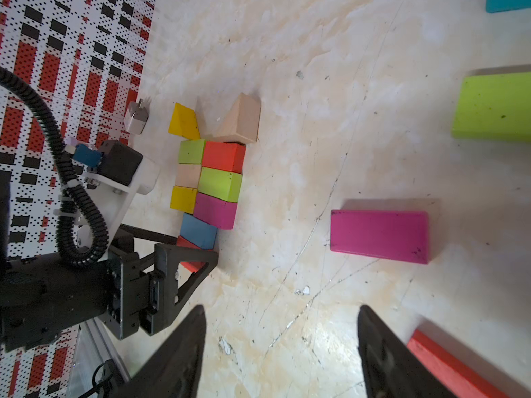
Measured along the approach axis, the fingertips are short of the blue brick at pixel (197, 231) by 162 mm.
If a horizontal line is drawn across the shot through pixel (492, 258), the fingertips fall below it.
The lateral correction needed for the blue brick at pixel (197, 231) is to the left.
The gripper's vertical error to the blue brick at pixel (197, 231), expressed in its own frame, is 76 mm down.
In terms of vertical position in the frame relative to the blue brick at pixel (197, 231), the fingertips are further down.
